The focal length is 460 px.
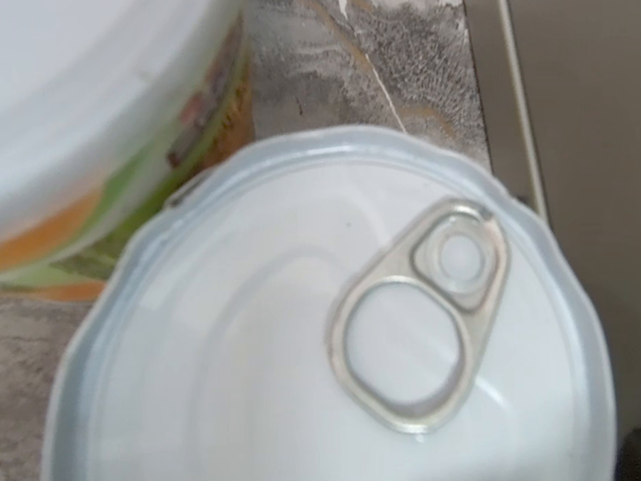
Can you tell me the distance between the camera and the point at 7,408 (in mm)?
117

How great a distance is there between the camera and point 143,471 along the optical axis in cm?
6.5

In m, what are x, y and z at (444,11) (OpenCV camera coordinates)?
(0.041, -0.070, 0.141)

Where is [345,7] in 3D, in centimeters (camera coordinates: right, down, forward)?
(0.8, -6.8, 13.8)

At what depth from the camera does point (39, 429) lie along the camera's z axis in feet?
0.382

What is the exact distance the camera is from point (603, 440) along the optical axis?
65mm

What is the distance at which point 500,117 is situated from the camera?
129 millimetres

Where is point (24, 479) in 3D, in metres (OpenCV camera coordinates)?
(-0.063, 0.048, 0.115)

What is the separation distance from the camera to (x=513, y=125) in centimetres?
12.3

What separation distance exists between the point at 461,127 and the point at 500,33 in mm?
28

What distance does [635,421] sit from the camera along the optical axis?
92 millimetres

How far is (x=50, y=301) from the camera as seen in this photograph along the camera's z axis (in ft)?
0.388

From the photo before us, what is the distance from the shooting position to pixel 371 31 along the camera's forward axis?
0.451ft

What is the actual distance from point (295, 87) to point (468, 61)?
56mm

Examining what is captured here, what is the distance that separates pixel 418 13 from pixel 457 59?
1.9 cm
